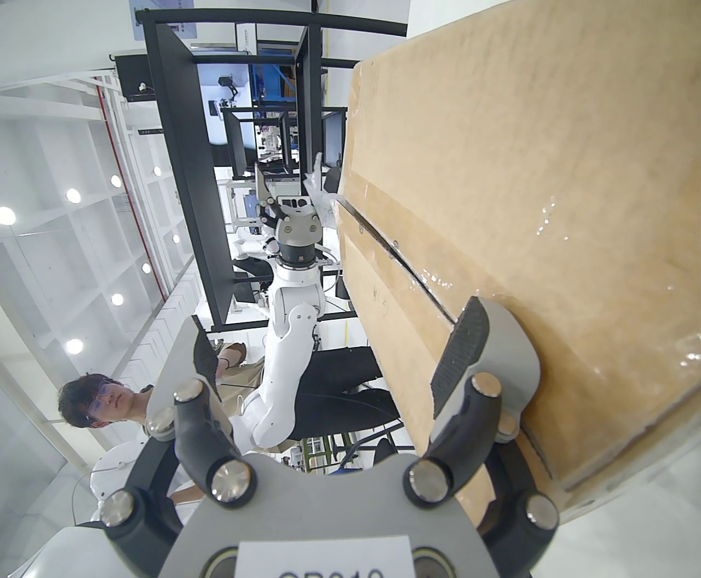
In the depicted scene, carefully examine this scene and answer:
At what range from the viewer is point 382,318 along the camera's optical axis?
21.9cm

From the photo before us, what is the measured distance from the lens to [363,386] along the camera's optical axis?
0.986 meters

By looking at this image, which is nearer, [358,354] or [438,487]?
[438,487]

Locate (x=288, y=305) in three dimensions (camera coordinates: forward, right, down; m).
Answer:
(0.459, -0.096, 0.042)

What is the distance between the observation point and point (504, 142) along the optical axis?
8.7 cm

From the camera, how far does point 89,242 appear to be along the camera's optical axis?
3.659 m

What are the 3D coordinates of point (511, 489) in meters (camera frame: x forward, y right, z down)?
(0.064, 0.043, 0.054)

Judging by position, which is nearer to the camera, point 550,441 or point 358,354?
point 550,441

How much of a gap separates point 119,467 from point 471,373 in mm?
589

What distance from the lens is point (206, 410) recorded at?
0.071 meters

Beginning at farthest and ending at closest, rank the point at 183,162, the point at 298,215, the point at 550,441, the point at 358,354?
the point at 358,354, the point at 183,162, the point at 298,215, the point at 550,441

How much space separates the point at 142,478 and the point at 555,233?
0.417 feet

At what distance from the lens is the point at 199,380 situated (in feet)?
0.257

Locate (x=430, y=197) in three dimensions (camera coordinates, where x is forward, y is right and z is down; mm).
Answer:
(135, 44, -43)

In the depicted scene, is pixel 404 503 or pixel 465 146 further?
pixel 465 146

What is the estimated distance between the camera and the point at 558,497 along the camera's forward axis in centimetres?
7.2

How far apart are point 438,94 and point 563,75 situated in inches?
2.59

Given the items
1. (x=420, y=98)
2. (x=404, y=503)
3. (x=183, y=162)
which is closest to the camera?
(x=404, y=503)

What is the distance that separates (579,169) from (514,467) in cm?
8.1

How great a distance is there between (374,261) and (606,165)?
0.543ft

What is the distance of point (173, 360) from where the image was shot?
88 millimetres

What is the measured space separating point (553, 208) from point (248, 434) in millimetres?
634

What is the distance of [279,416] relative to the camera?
533 millimetres
